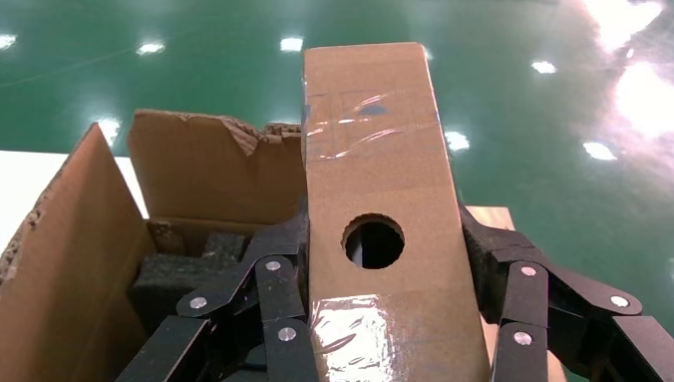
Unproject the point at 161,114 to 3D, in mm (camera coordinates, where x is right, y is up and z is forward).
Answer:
(-157, 68, 396)

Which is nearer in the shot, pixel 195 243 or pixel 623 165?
pixel 195 243

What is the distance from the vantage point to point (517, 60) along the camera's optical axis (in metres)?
1.882

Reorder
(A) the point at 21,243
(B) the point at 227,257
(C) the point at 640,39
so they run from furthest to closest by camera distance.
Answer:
(C) the point at 640,39
(B) the point at 227,257
(A) the point at 21,243

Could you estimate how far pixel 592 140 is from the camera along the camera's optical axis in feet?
5.212

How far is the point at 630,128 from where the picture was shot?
164.2 cm

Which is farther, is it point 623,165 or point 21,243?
point 623,165

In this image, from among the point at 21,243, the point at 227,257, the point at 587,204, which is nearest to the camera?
the point at 21,243

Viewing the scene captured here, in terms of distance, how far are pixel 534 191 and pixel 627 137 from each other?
536mm

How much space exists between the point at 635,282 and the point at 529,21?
1.401 m

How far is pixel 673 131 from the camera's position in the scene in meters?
1.646

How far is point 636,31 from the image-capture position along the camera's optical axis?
2.093 meters

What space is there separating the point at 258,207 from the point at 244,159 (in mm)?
71

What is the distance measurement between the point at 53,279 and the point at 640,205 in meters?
1.624

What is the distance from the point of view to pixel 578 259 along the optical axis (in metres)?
1.250

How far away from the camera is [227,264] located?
465 millimetres

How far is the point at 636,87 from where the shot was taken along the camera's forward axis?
180.9cm

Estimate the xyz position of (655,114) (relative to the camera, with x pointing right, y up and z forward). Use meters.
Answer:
(1.294, 0.313, 1.709)

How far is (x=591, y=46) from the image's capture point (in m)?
1.985

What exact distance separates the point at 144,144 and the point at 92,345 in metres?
0.189

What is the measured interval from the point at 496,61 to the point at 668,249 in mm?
1000

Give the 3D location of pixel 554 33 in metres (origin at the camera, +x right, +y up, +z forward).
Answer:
(1.036, 0.750, 2.038)

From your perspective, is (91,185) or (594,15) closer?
(91,185)
